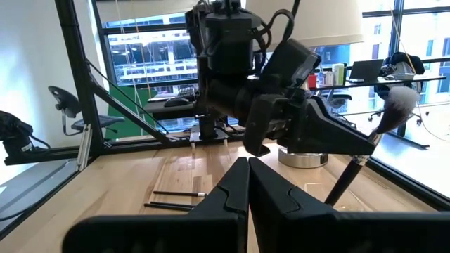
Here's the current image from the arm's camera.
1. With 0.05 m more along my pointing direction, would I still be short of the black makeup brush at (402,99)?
yes
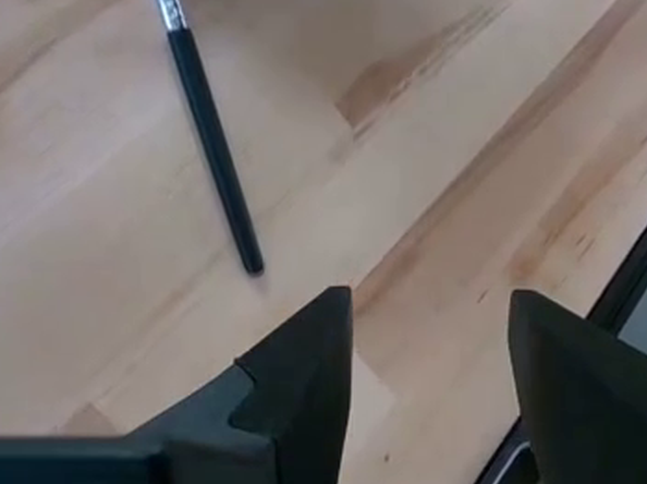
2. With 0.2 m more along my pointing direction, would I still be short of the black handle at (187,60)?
no
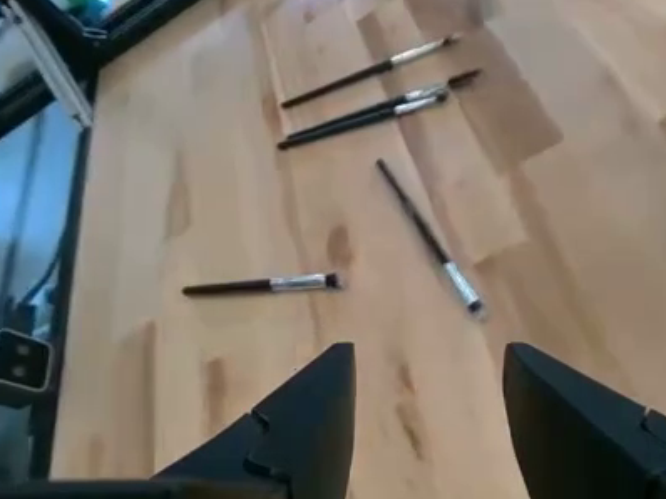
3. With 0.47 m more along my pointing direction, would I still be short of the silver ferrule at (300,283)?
no
